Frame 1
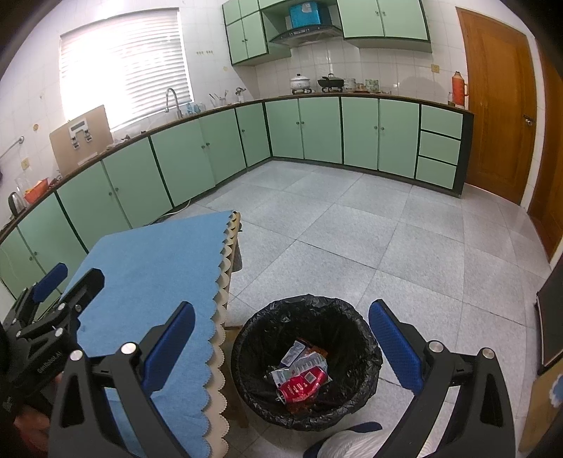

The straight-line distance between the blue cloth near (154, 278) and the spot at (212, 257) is 14 centimetres.
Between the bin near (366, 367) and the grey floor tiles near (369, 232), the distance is 97 centimetres.
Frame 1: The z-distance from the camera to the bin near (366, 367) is 39 centimetres.
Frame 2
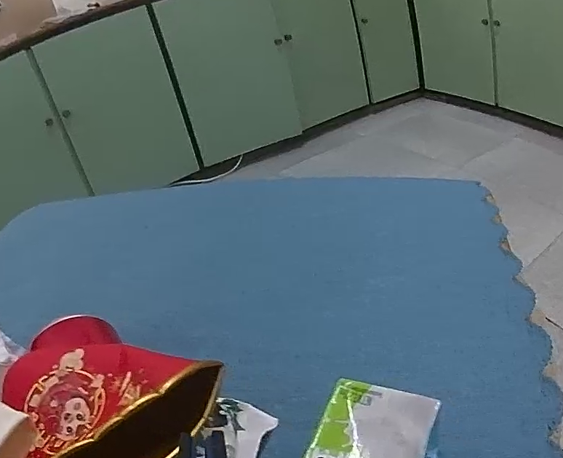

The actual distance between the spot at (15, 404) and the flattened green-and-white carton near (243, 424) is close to 10 centimetres.
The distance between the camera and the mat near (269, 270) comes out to 32 centimetres.
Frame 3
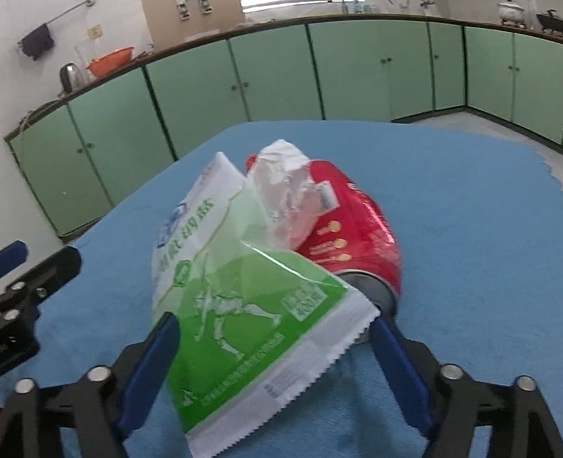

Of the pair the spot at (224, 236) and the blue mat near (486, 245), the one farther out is the blue mat near (486, 245).
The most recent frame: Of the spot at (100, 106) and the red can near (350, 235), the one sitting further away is the spot at (100, 106).
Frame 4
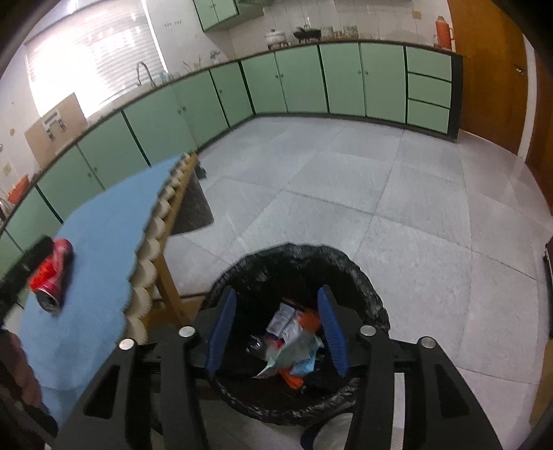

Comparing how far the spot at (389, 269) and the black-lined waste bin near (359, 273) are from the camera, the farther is the spot at (389, 269).
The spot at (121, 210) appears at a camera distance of 32 centimetres.
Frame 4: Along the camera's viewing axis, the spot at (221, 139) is 199 centimetres out.
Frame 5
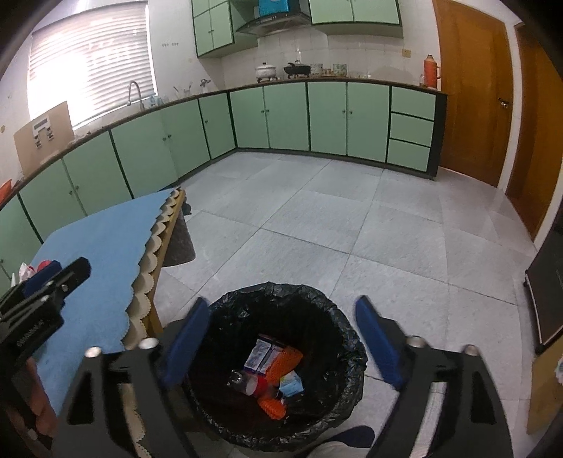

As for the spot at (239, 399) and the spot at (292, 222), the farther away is the spot at (292, 222).
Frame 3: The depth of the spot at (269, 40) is 128 centimetres.
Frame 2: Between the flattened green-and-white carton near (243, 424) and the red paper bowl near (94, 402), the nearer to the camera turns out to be the red paper bowl.
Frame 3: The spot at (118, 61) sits 107 centimetres from the camera.
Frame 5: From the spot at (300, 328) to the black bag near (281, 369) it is 14 centimetres.
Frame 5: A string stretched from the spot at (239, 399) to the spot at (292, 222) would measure 93 centimetres.
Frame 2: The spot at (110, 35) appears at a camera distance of 137 centimetres.
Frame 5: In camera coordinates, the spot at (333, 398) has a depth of 30 centimetres.
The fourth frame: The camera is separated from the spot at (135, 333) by 16 centimetres.
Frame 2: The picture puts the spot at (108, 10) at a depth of 134 centimetres.
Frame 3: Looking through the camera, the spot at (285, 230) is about 15 centimetres away.
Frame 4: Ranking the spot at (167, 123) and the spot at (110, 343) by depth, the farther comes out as the spot at (167, 123).
